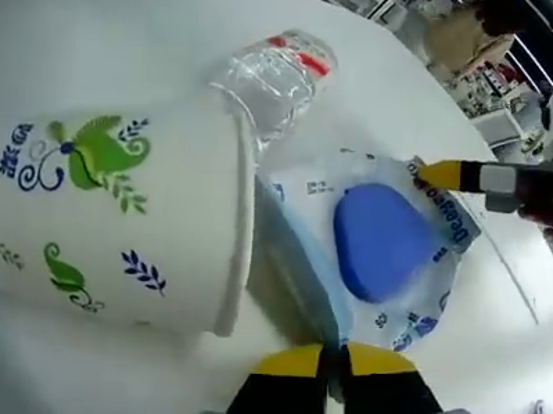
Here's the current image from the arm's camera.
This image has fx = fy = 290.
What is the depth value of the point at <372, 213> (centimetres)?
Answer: 17.3 centimetres
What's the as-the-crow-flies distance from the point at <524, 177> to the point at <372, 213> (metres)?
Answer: 0.126 metres
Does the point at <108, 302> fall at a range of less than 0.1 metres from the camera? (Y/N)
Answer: Y
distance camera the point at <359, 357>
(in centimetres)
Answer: 9.0 centimetres
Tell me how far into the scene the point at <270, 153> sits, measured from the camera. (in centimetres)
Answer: 17.7 centimetres
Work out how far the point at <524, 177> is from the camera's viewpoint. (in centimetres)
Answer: 15.7 centimetres
